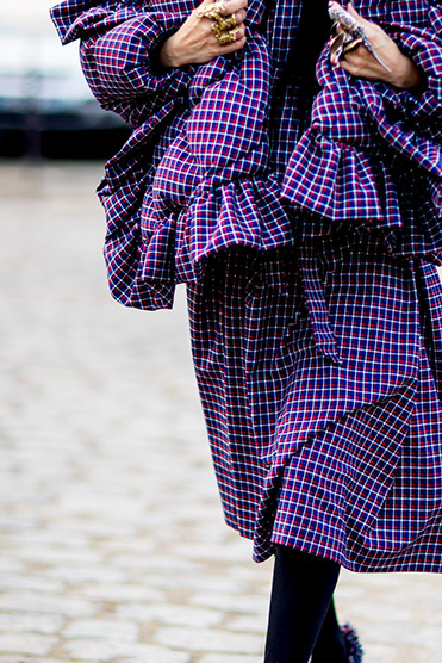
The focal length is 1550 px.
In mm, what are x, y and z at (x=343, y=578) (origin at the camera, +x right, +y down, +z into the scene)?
(358, 720, 4534)

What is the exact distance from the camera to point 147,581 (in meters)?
4.40

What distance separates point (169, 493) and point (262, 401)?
2436 mm

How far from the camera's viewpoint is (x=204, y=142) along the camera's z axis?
272 centimetres

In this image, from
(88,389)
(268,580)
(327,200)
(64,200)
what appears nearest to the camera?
(327,200)

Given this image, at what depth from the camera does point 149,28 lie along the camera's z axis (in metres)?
2.79

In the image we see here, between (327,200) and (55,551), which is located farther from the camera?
(55,551)

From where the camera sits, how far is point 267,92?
2751 mm

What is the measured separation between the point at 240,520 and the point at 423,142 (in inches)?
32.7

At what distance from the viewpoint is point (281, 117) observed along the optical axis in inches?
110

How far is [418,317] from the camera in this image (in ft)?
9.37

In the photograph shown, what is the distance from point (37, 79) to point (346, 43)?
454 inches

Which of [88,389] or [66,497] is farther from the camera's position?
[88,389]

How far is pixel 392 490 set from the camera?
2853mm

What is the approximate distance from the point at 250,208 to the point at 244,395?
41 centimetres

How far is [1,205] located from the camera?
12.1 m

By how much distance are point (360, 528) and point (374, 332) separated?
1.17ft

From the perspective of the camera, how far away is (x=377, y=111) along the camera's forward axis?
265cm

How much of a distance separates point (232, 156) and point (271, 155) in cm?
11

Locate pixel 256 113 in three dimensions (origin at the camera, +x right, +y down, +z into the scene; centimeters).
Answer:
(6, -38, 272)

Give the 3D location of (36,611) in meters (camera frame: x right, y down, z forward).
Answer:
(-0.49, 0.74, 4.14)

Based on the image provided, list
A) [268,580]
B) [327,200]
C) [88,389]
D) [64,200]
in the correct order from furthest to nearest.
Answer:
[64,200], [88,389], [268,580], [327,200]
